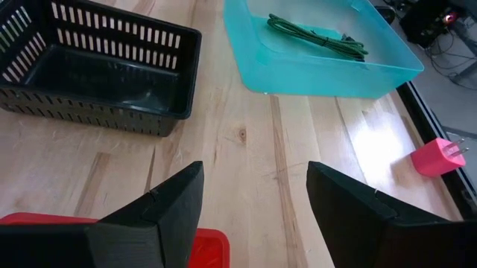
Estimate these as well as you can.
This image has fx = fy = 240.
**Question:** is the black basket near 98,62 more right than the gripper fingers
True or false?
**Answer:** false

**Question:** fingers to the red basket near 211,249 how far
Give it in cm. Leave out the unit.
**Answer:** 6.6

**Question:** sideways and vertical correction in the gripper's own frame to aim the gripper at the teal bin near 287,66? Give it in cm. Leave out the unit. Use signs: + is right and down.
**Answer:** [4.5, -3.0]

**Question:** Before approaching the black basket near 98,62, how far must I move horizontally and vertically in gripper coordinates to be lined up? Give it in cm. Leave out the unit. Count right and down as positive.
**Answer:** [-15.3, -3.7]

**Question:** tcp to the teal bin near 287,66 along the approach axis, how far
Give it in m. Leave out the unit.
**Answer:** 0.179

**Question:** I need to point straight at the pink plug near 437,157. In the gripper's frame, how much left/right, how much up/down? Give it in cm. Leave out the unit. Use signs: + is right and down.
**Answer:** [23.1, 7.3]

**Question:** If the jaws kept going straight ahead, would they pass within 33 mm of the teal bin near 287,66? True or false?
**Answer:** false

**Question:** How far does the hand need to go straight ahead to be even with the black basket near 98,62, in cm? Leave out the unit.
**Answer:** 16.3

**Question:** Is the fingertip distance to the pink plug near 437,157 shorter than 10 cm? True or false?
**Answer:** false

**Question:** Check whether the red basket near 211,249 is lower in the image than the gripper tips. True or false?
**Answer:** true

